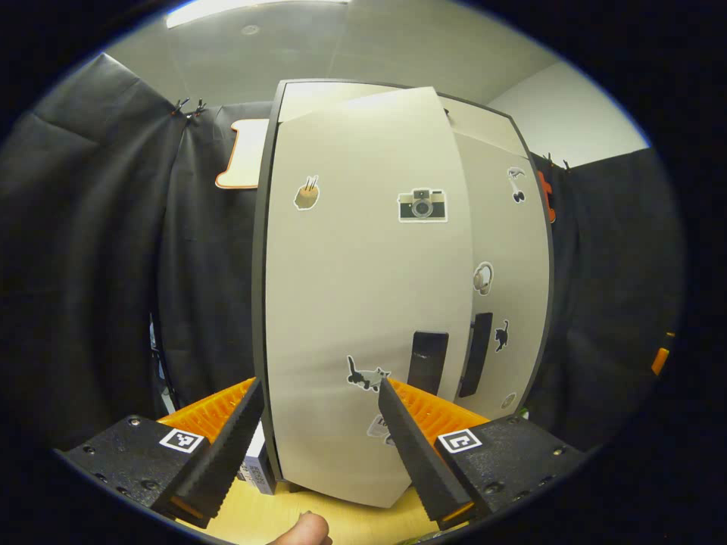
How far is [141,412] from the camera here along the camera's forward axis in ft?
1.136

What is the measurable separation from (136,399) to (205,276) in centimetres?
49.1

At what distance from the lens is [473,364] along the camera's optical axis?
0.233 m

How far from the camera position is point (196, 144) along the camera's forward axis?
56.7cm

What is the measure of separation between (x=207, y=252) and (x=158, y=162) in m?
0.378

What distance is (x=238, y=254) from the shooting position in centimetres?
62.5

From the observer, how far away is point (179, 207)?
55.6cm

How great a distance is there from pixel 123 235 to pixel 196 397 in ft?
2.053

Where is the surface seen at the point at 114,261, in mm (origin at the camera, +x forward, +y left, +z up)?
(348, 588, 35)

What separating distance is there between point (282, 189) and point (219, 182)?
1.555 feet

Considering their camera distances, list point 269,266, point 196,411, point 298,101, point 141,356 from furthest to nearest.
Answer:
point 141,356
point 298,101
point 269,266
point 196,411

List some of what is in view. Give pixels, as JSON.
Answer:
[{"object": "dark handle", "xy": [429, 362]}]

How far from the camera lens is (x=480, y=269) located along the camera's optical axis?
29.0 cm

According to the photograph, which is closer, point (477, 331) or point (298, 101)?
point (477, 331)

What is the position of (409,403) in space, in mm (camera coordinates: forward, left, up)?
(114, -28, -80)

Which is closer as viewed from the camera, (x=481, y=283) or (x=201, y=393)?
(x=481, y=283)

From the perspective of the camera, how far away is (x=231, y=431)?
0.232 feet

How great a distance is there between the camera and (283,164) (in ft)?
0.930
